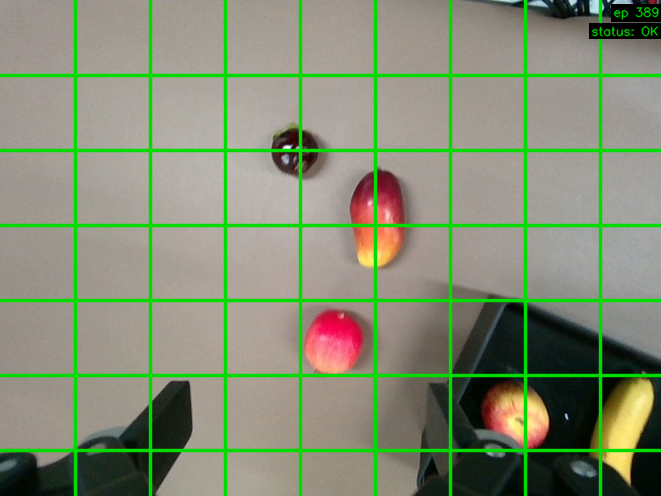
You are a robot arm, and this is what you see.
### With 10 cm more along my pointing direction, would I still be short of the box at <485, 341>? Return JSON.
{"value": true}

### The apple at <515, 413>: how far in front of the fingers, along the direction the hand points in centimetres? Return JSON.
{"value_cm": 28.1}

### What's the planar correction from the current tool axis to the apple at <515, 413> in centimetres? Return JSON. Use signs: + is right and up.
{"right_cm": 21.9, "up_cm": -14.8}

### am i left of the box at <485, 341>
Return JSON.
{"value": true}

